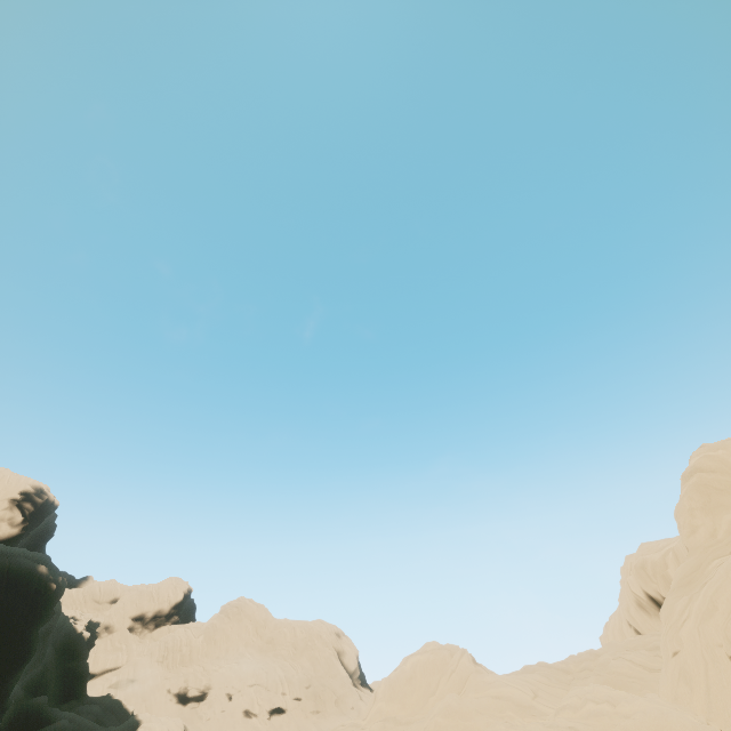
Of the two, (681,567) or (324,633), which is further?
(324,633)

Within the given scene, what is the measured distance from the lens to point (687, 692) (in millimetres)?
14469

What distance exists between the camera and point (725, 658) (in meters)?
13.4

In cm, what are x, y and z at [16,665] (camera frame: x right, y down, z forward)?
(-2882, 2476, 3019)

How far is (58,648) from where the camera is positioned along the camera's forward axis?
4603cm

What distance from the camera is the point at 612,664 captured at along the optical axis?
20734 millimetres

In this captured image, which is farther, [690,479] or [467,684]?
[690,479]

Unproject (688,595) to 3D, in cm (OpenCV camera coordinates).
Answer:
(1461, 1042, 1655)

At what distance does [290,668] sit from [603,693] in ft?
244

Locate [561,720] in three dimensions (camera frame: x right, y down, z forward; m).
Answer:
(6.75, 12.23, 12.60)

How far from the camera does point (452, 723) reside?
17078 millimetres

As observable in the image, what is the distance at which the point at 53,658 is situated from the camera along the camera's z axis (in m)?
43.3

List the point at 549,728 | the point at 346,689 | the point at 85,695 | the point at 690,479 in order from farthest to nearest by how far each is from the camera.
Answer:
the point at 346,689 > the point at 85,695 > the point at 690,479 > the point at 549,728

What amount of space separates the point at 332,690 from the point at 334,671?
4.19 m

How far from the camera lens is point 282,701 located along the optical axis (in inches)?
2480

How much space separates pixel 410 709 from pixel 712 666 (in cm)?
1741

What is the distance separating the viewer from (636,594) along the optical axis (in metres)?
27.2

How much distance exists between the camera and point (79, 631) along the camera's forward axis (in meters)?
50.8

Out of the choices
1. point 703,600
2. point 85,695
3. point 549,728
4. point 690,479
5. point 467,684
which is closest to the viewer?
point 549,728

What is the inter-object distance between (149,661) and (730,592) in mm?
94350

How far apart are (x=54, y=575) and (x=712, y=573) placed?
2123 inches

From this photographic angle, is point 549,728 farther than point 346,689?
No

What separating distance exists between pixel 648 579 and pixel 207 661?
83.5 metres
